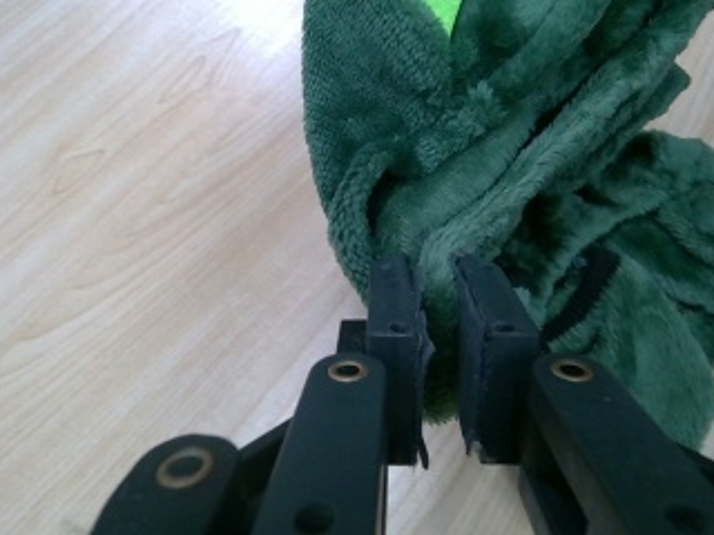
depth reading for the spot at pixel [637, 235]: 171 millimetres
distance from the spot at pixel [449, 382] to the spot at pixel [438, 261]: 23 millimetres
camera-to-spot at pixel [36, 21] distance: 301 millimetres
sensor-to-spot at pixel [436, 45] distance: 115 millimetres
